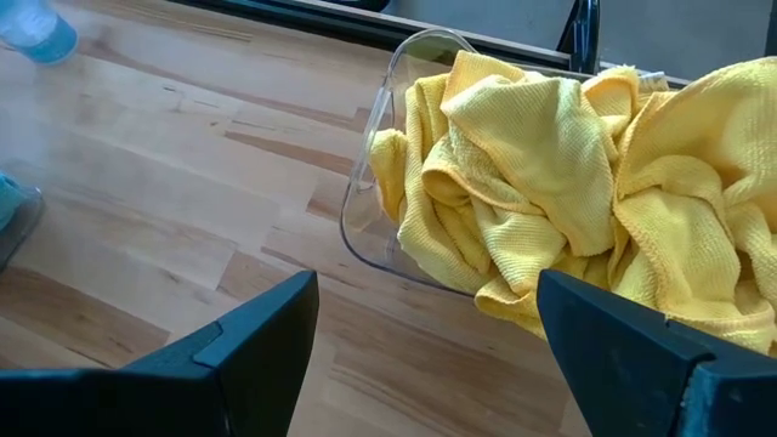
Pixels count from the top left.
### Measure the sideways offset of the yellow towels seen at 546,182 from the jaws. Answer in metres.
0.076m to the right

### Along the approach axis only, how far from the fingertips to the yellow towels seen at 546,182, in metres?
0.121m

